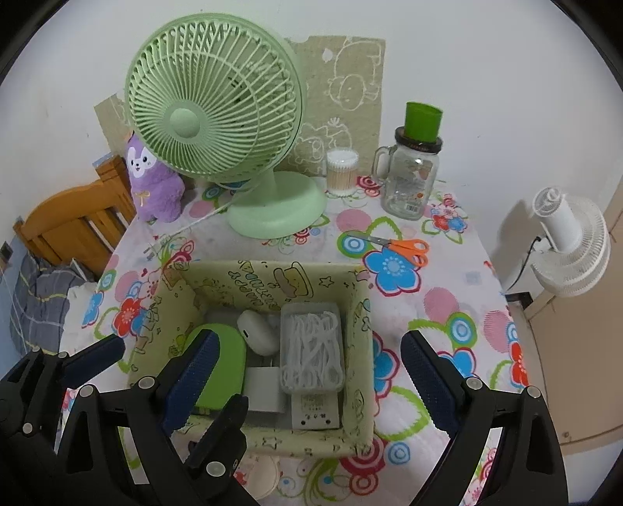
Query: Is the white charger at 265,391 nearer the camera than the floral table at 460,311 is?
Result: yes
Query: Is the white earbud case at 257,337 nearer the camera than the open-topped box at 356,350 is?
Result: no
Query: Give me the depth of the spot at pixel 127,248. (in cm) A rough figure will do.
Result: 39cm
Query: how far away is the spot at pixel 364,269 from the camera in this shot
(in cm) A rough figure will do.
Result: 20cm
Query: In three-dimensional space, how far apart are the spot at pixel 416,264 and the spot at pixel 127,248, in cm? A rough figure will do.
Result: 53cm
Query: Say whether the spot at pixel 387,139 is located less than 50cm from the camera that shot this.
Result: yes
